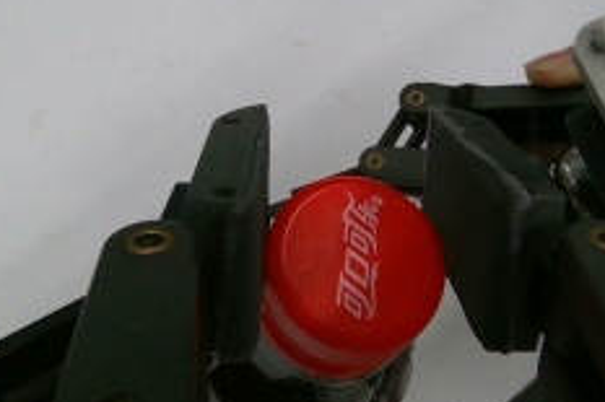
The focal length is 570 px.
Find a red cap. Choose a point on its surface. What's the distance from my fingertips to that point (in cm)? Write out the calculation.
Where the fingertips would meet: at (357, 188), depth ~ 11.4 cm
Red cap: at (351, 294), depth ~ 8.6 cm
Ahead = object depth - fingertip depth = 8.6 - 11.4 = -2.8 cm
Right of the fingertips ~ -0.3 cm
Down from the fingertips ~ 1.4 cm
Total distance = sqrt(ahead**2 + right**2 + down**2) = sqrt((-2.8)**2 + (-0.3)**2 + 1.4**2) = 3.1 cm
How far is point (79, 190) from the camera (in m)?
0.28
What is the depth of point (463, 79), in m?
0.36
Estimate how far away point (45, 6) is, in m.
0.32
